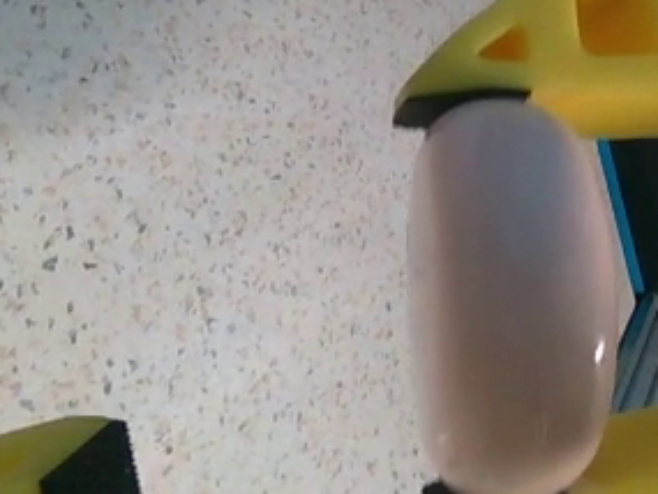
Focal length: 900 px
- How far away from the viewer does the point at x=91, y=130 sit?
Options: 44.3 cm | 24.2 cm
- 24.2 cm
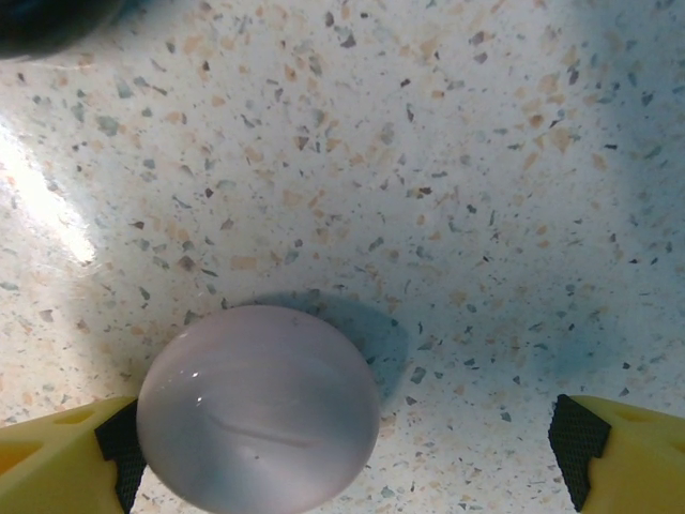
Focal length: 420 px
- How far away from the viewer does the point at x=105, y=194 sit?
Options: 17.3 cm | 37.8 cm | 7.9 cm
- 7.9 cm
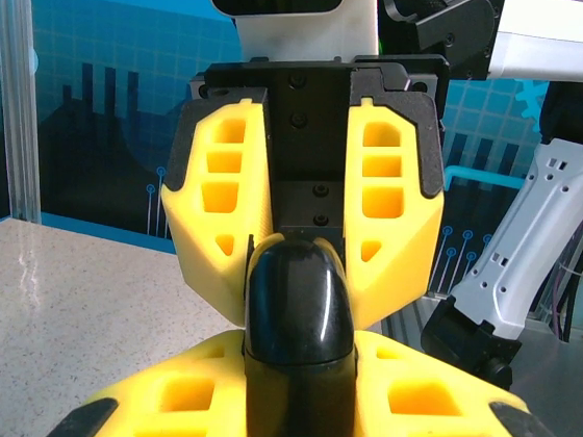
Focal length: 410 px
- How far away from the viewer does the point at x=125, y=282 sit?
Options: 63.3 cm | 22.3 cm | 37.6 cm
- 63.3 cm
